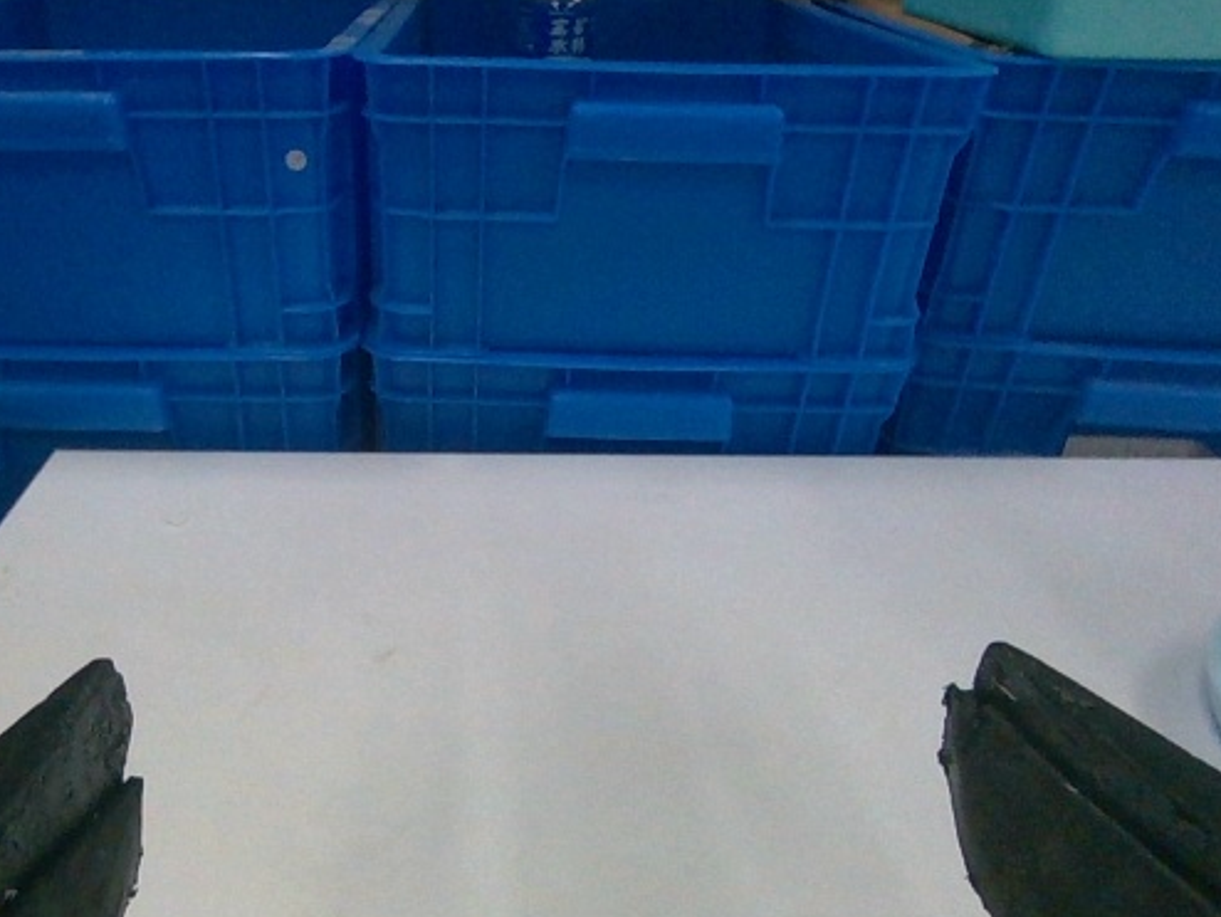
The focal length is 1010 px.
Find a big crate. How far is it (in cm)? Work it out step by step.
Pixel: (705, 189)
Opposite edges: (372, 166), (945, 176)
Size in pixels = √((945 − 372)² + (176 − 166)²) = 573 px
Real size ≈ 29.6 cm
Distance from the camera = focal length × real size ÷ size in pixels = 1010 × 29.6 ÷ 573 = 52.2 cm
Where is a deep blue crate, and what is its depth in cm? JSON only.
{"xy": [119, 166], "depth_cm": 50.1}
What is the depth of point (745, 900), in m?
0.325
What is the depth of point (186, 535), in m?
0.502
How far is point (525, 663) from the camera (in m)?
0.426
